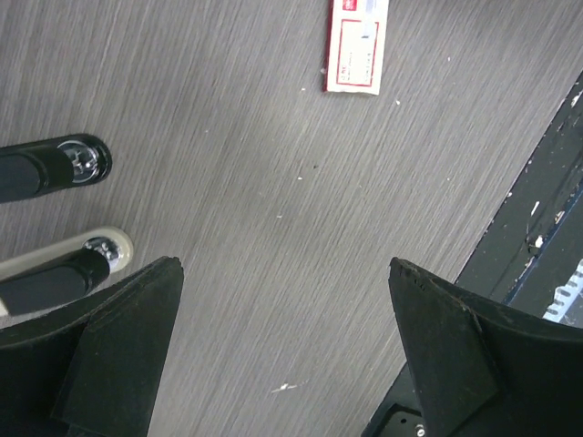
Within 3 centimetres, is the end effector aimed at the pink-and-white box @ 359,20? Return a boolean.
False
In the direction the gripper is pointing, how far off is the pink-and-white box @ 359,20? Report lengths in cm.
17.8 centimetres
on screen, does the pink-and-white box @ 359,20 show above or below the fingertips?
Above
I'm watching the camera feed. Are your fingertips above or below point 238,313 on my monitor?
Above
